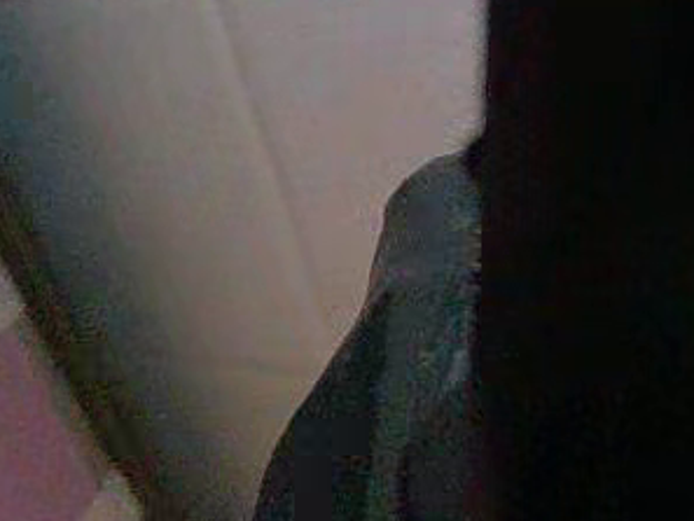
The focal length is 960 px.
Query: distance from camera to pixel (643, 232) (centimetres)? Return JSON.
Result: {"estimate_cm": 5.2}
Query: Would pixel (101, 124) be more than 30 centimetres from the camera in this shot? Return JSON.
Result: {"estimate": true}
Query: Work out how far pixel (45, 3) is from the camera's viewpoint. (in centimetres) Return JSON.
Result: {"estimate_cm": 48.9}
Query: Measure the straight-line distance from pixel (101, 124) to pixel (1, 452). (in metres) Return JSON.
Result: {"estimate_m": 0.173}
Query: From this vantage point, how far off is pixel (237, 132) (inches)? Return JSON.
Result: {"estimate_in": 19.2}
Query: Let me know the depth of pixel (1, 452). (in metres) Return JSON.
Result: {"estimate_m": 0.456}
